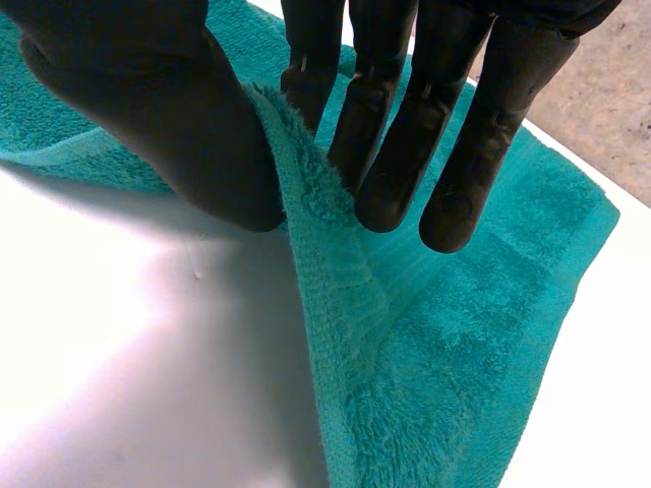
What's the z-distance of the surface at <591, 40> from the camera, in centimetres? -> 53.7
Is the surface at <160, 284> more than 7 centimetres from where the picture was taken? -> yes
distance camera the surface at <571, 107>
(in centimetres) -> 57.1
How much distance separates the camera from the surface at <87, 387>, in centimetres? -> 11.0
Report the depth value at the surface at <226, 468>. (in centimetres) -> 11.0
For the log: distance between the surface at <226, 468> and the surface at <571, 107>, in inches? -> 25.7
